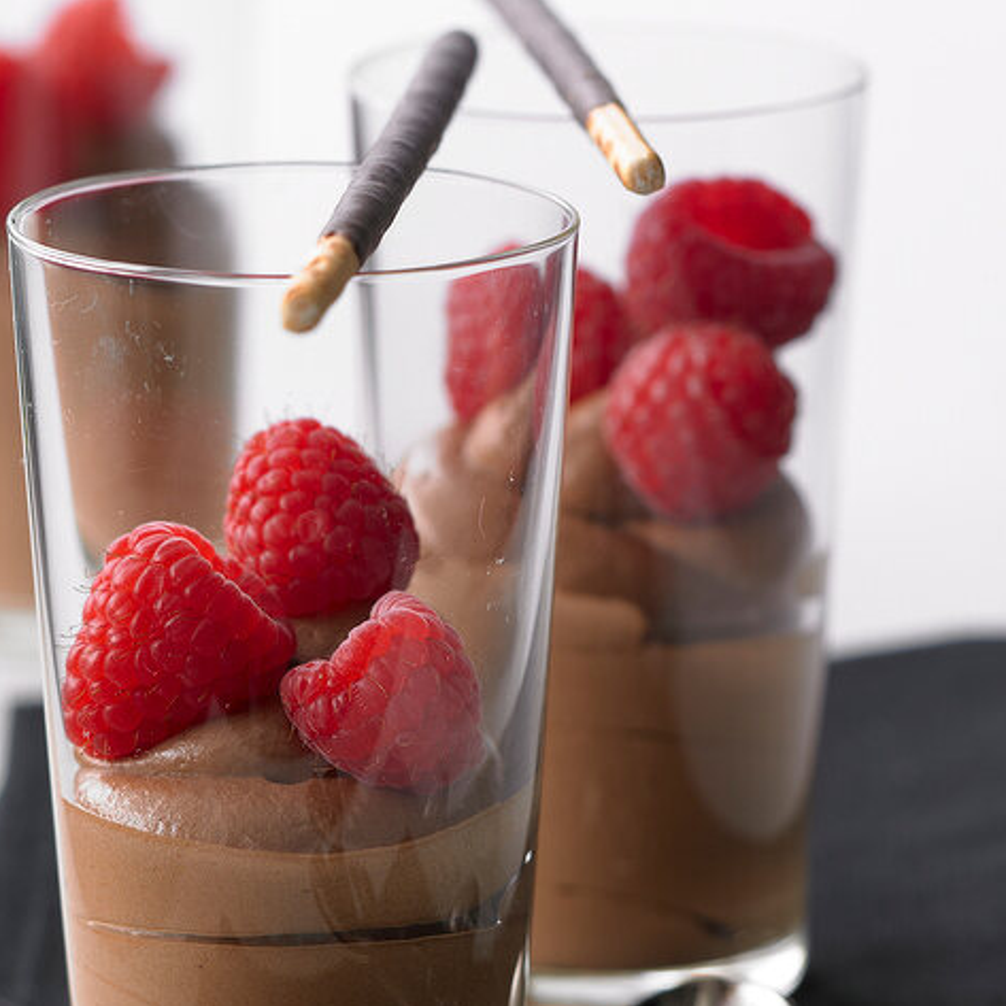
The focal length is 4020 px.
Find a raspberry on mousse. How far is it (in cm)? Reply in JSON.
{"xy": [166, 643], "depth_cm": 45.2}
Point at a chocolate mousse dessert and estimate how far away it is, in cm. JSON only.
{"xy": [673, 600], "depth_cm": 53.4}
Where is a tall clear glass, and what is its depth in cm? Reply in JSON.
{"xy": [290, 707], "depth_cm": 45.6}
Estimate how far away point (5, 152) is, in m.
0.687
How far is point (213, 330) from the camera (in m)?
0.458
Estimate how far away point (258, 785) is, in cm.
45.6
